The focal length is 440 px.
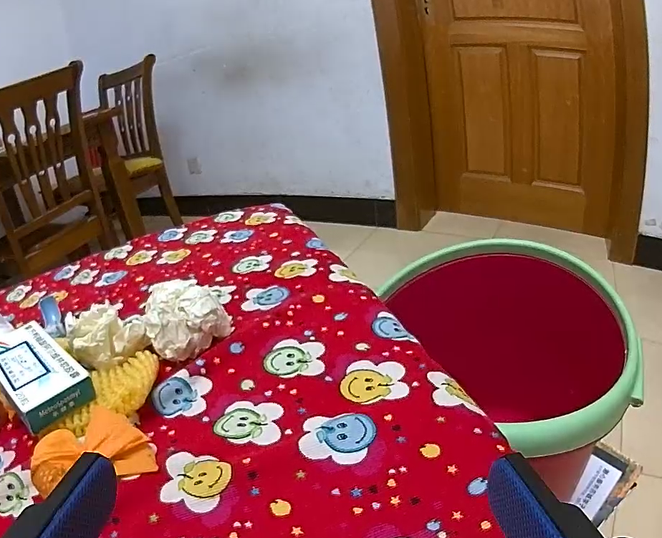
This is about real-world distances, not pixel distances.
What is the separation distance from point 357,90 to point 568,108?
2.740 ft

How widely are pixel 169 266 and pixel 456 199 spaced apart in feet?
5.424

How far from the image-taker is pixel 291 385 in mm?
248

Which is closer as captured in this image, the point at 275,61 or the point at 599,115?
the point at 599,115

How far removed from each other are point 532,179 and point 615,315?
1.545 meters

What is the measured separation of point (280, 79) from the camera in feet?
5.889

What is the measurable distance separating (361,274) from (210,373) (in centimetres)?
131.6

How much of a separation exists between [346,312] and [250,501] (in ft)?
0.514

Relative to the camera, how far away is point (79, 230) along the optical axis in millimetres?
1278

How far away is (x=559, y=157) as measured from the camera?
158.1 cm

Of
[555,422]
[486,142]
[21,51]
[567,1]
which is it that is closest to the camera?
[555,422]

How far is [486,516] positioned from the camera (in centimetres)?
15.4

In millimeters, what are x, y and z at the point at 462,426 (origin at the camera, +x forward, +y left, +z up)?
(200, -65, -75)

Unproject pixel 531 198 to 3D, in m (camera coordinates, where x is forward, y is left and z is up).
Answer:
(1.710, -0.833, 0.315)

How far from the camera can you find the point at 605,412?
0.236 metres

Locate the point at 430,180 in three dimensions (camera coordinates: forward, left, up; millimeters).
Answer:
(1859, -426, 385)

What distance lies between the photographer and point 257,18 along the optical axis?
1687 mm

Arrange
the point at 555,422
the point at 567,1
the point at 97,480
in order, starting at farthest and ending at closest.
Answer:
the point at 567,1, the point at 555,422, the point at 97,480

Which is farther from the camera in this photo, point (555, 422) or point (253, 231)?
point (253, 231)

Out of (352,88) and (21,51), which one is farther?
(21,51)

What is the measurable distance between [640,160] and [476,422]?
1.500 m

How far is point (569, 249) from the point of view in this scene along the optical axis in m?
1.533

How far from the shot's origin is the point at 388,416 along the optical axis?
0.713 feet
